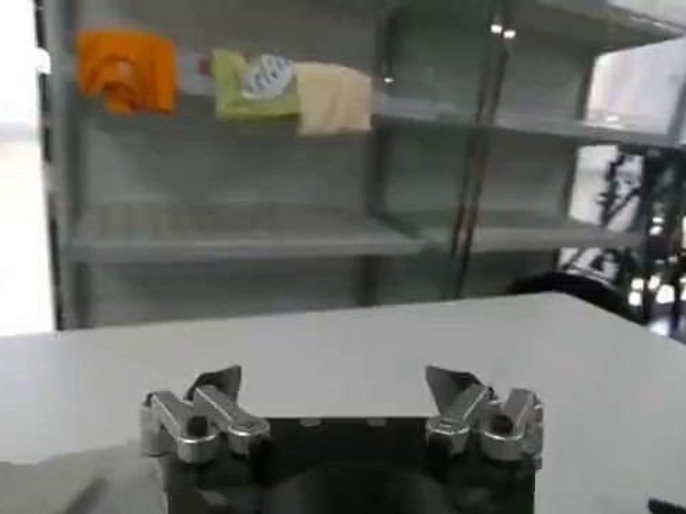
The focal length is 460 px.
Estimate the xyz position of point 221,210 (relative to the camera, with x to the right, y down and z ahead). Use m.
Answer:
(-0.361, -0.138, 1.342)

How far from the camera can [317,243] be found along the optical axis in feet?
3.86

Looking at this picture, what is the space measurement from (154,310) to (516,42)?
1.60 meters

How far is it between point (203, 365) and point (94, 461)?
15.4cm

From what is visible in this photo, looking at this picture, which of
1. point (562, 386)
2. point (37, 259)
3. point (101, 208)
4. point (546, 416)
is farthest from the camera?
point (37, 259)

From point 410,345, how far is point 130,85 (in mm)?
739

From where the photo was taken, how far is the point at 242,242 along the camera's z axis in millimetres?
1100

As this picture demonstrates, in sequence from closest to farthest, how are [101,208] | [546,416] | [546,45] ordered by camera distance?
[546,416] < [101,208] < [546,45]

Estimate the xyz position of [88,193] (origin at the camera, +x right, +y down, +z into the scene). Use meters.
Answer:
(-0.715, -0.179, 1.241)

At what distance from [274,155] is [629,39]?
4.426 feet

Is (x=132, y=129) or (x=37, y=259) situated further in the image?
(x=37, y=259)

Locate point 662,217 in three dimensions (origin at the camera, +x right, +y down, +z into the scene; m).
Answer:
(1.334, -0.166, 2.030)

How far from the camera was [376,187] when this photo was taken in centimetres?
159.7

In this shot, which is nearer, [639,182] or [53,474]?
[53,474]

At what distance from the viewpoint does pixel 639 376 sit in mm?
551

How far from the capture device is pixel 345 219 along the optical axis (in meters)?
1.45

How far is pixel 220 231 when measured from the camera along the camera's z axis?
1150mm

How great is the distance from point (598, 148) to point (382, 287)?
1235 mm

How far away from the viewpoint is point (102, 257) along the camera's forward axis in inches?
37.21

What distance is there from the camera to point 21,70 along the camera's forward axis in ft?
4.11

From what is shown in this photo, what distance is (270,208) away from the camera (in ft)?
4.72

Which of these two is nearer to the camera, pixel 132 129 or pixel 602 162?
pixel 132 129

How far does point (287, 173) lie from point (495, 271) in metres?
1.00
